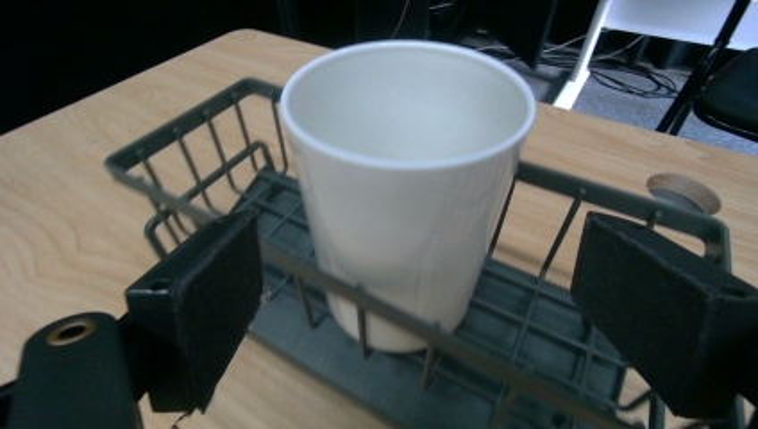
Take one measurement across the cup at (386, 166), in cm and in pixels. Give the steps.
Actual size ~ 8.7 cm
Endpoints: (346, 281), (430, 42)
Size in pixels = sqrt((430 - 346)**2 + (281 - 42)**2) = 253 px
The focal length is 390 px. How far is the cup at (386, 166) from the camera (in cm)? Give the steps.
Depth = focal length * actual size / size in pixels = 390 * 8.7 / 253 = 13.4 cm
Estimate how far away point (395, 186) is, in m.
0.092
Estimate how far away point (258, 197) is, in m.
0.243
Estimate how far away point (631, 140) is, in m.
0.350
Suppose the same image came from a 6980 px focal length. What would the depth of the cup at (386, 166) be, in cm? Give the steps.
Depth = focal length * actual size / size in pixels = 6980 * 8.7 / 253 = 240.0 cm
